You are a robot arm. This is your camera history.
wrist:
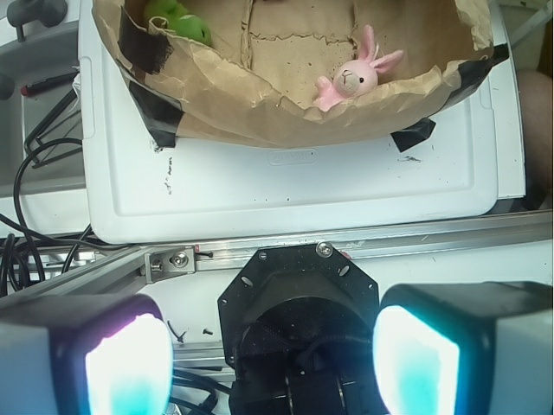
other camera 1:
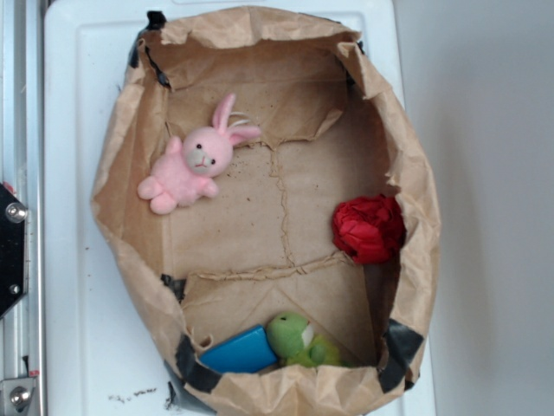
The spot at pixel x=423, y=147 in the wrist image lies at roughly 27.1 centimetres from the camera.
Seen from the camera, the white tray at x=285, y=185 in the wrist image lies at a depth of 27.4 centimetres.
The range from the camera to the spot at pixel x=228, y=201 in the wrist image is 27.5 centimetres.
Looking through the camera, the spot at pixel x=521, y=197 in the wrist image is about 26.5 centimetres away.
